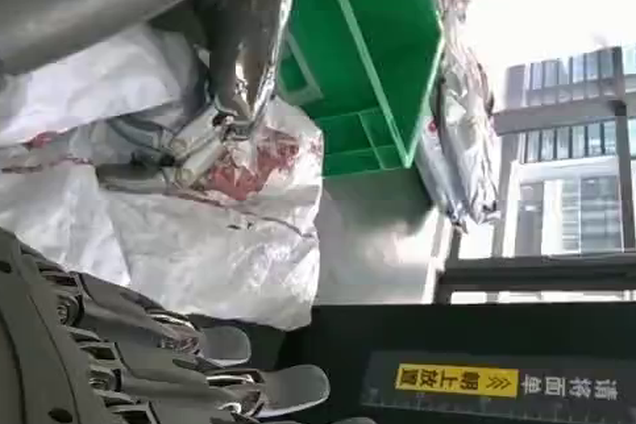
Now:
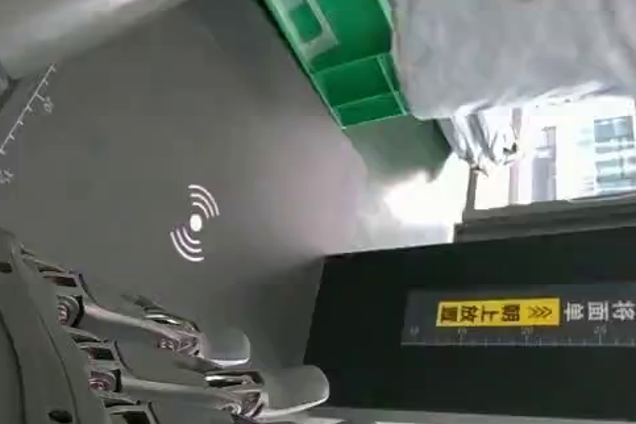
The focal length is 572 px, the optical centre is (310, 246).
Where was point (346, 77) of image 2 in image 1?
[330, 129]
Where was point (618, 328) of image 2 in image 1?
[573, 405]
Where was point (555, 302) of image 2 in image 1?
[513, 373]
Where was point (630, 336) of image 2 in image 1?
[584, 414]
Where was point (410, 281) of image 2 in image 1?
[374, 339]
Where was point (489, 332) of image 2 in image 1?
[447, 399]
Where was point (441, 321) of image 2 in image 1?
[401, 384]
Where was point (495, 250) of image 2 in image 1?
[460, 316]
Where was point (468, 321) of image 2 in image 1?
[427, 386]
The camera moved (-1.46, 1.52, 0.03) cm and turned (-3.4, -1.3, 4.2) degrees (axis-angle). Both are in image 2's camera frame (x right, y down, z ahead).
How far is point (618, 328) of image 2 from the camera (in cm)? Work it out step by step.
In image 1: (573, 405)
Lens distortion: small
Without the rotation = (573, 405) rotated by (3.4, 1.3, -4.2) degrees = (595, 351)
Disparity in x = 595 - 618 = -23 px
Pixels from centre = 595 - 310 = 285 px
Depth = (focal length * move right - pixels from centre * move ahead) / disparity = (572 * (-1.46) - 285 * 0.03) / (-23) = (-835.12 - 8.55) / (-23) = -843.67 / (-23) = 36.7 cm
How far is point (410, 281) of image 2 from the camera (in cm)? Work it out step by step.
In image 1: (374, 339)
Lens distortion: small
Without the rotation = (374, 339) rotated by (3.4, 1.3, -4.2) degrees = (392, 299)
Disparity in x = 392 - 410 = -18 px
Pixels from centre = 392 - 310 = 82 px
Depth = (focal length * move right - pixels from centre * move ahead) / disparity = (572 * (-1.46) - 82 * 0.03) / (-18) = (-835.12 - 2.46) / (-18) = -837.58 / (-18) = 46.5 cm
